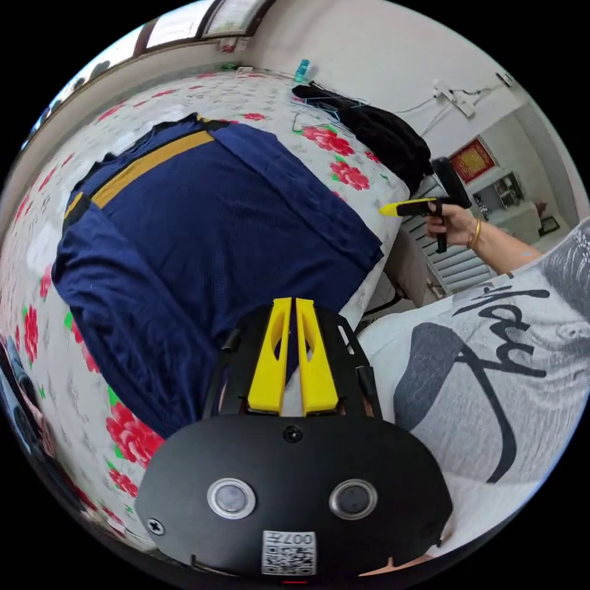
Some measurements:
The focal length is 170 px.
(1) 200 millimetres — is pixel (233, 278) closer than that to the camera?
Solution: No
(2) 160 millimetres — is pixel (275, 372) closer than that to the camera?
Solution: Yes
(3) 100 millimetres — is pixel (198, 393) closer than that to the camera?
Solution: No
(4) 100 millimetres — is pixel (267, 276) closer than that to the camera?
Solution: No
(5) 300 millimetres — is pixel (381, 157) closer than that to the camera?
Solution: No
